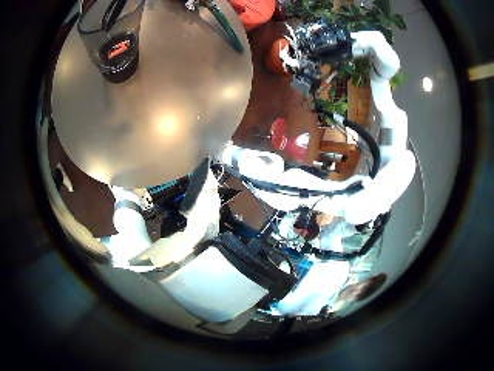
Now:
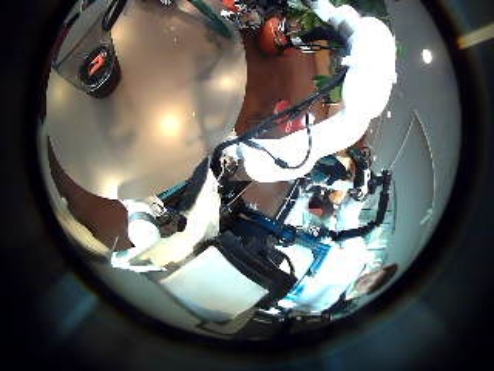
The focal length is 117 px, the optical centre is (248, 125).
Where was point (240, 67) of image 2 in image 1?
[247, 79]
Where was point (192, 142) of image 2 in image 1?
[194, 141]
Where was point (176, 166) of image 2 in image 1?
[173, 162]
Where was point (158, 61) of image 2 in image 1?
[174, 60]
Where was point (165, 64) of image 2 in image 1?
[181, 64]
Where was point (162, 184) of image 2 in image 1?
[160, 178]
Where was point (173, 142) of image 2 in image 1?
[177, 139]
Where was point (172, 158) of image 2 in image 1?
[170, 153]
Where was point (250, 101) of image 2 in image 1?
[250, 113]
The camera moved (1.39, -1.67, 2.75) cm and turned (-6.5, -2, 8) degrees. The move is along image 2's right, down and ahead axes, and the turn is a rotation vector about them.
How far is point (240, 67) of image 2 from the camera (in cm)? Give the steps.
Match in image 1: (247, 79)
Lens distortion: small
With the camera's turn undone = (247, 79) rotated by (6.5, 2, -8) degrees = (243, 63)
Disparity in y = 63 − 67 = -4 px, too small to triangulate
Depth ≈ 51.3 cm
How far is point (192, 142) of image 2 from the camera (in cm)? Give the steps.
Match in image 1: (194, 141)
Lens distortion: small
With the camera's turn undone = (194, 141) rotated by (6.5, 2, -8) degrees = (201, 134)
Disparity in x = 201 − 192 = 9 px, too small to triangulate
Depth ≈ 37.1 cm
